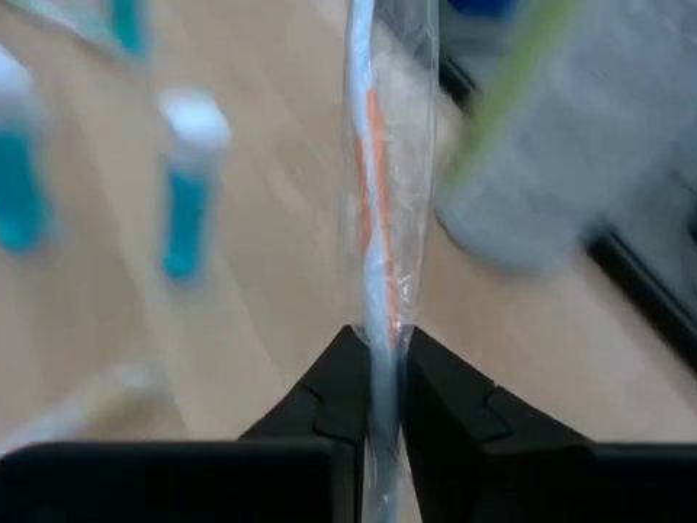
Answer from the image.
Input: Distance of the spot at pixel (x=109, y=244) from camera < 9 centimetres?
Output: No
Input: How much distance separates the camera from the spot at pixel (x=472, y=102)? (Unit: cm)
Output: 40.9
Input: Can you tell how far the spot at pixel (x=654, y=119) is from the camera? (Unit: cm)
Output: 21.4
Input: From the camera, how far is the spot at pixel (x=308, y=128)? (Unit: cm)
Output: 33.7
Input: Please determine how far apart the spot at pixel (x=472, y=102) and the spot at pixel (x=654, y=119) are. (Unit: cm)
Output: 21.1
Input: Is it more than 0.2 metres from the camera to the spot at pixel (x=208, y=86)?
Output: Yes
